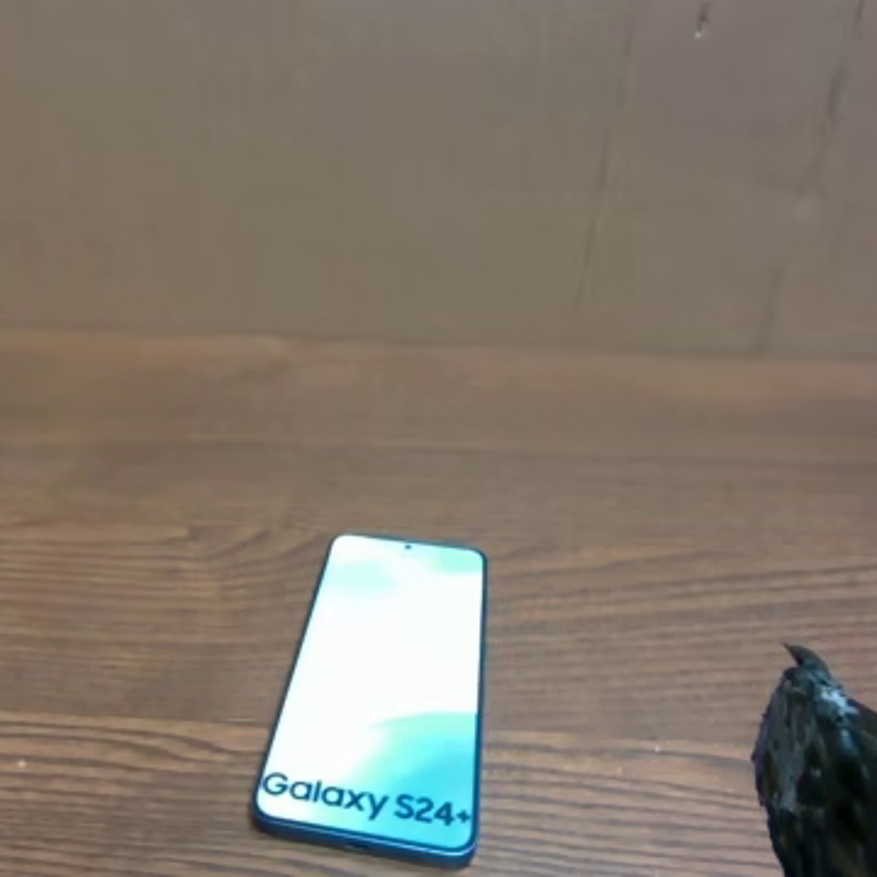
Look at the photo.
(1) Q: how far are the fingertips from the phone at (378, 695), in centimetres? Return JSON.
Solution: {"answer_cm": 21.7}
